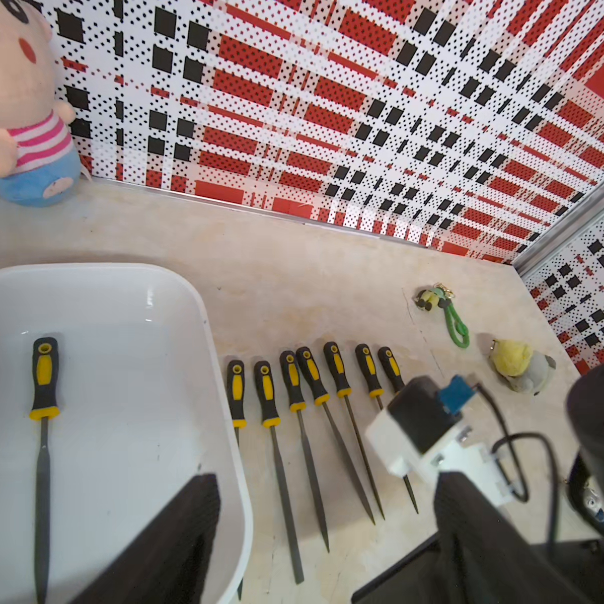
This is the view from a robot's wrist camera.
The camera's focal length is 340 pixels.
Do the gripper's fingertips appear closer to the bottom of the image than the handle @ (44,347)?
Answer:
yes
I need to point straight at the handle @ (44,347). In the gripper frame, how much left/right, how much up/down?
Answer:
left: 9.0 in, then down: 2.7 in
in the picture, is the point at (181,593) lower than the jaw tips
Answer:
yes
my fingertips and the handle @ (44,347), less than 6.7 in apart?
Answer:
no
